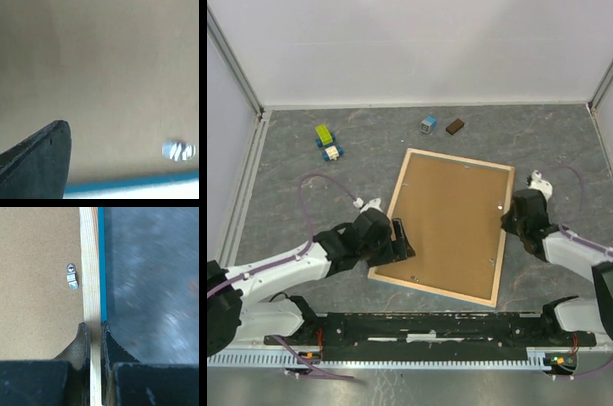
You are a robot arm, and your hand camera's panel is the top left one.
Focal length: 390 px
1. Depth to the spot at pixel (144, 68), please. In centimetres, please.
19.4 cm
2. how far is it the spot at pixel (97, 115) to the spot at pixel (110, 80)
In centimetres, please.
1.8 cm
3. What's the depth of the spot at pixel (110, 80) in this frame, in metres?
0.190 m
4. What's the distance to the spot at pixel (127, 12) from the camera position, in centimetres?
17.9 cm
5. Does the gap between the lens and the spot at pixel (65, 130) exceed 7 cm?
yes
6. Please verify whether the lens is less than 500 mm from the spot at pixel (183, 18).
yes
